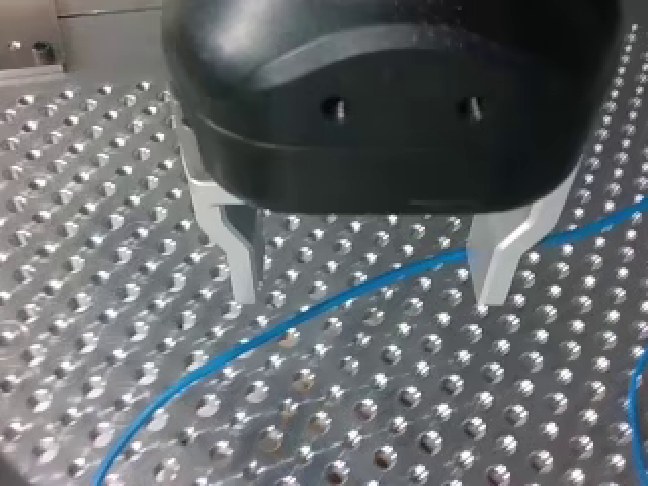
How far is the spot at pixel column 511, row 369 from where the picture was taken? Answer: around 26.8 cm
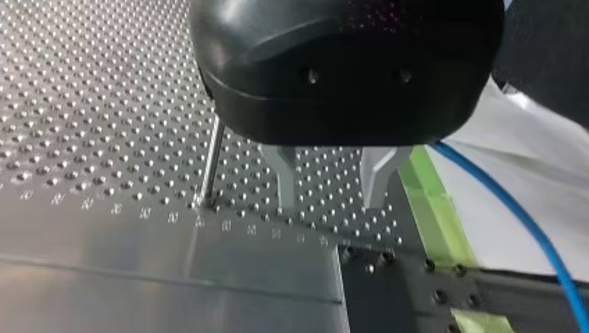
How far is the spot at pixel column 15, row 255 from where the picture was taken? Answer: around 26.0 cm
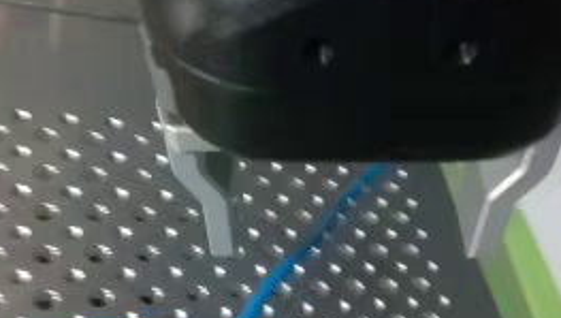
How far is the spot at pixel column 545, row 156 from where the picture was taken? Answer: around 13.5 cm
